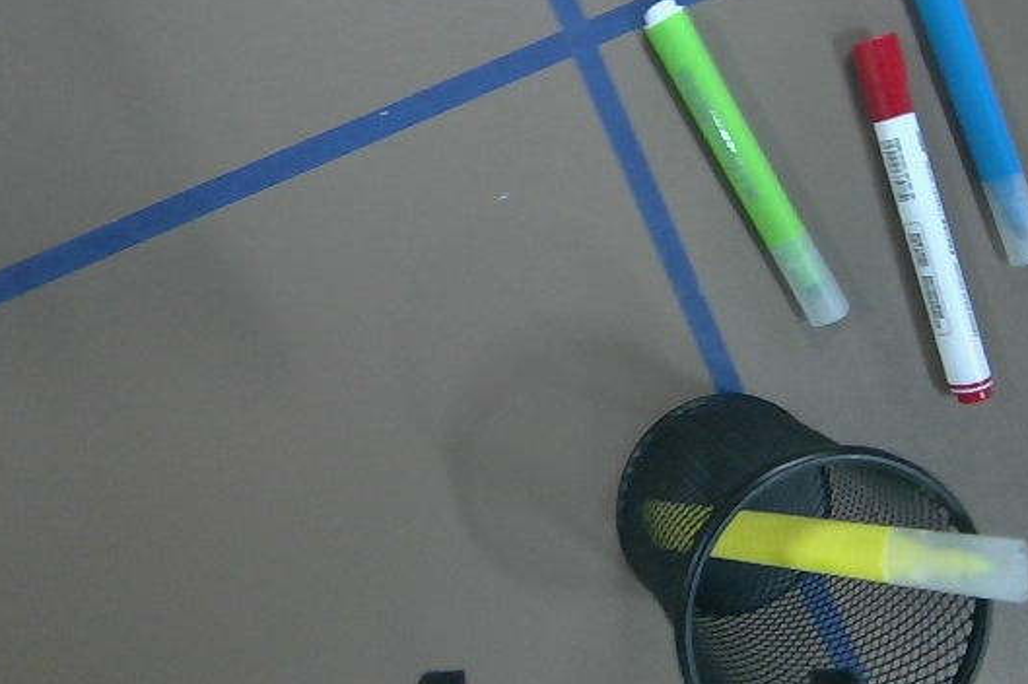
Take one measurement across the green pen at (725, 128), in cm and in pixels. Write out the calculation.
True size ≈ 13.3 cm
Edge pixels: (656, 5), (832, 321)
Size in the image = √((832 - 656)² + (321 - 5)²) = 362 px
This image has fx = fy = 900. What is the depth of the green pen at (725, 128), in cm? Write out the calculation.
Distance from the camera = focal length × true size / size in the image = 900 × 13.3 / 362 = 33.1 cm
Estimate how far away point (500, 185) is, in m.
0.325
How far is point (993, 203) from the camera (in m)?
0.349
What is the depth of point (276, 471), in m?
0.313
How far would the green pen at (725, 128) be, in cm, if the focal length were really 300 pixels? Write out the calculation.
Distance from the camera = focal length × true size / size in the image = 300 × 13.3 / 362 = 11.0 cm
